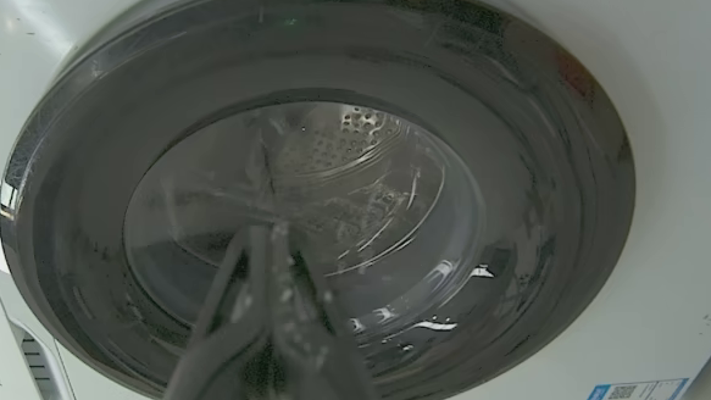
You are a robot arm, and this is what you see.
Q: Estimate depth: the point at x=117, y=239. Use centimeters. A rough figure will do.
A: 46 centimeters
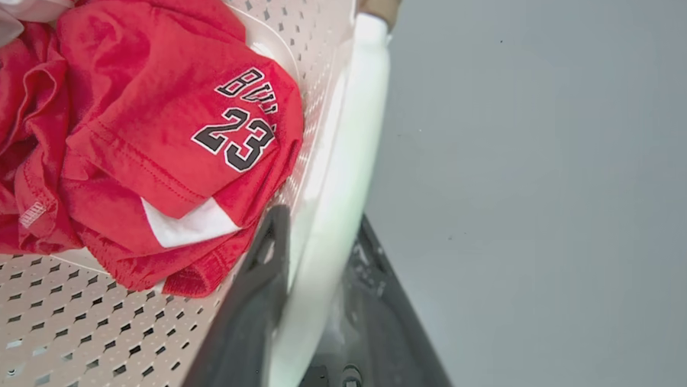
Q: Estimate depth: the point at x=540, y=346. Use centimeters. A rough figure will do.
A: 41 centimeters
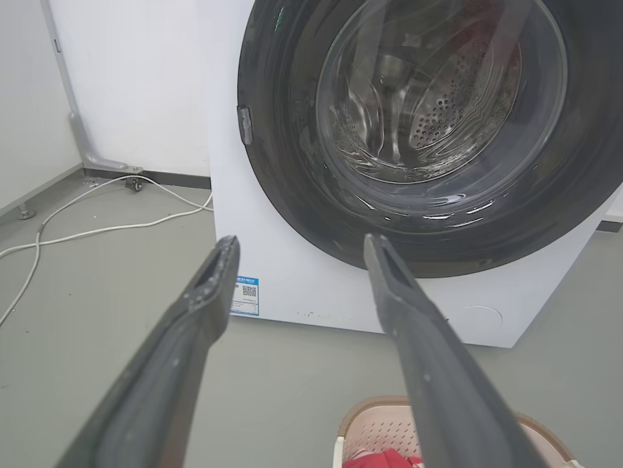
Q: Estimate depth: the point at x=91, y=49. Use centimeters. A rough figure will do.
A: 92 centimeters
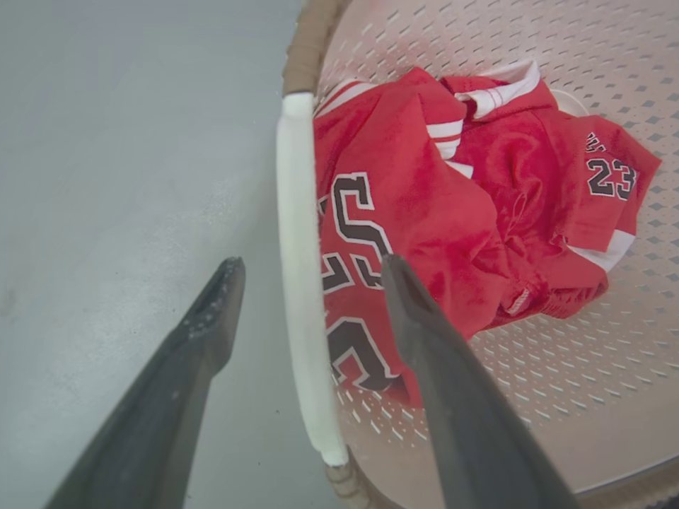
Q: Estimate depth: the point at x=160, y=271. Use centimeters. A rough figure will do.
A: 25 centimeters
